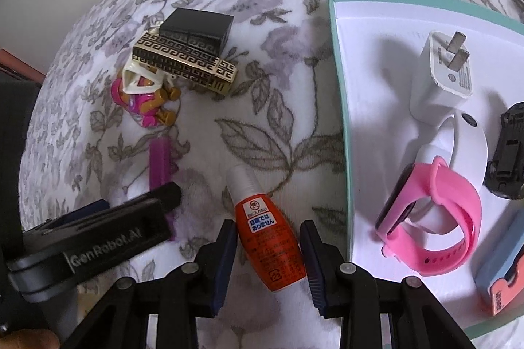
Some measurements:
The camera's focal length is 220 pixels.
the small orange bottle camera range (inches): 4
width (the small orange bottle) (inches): 1
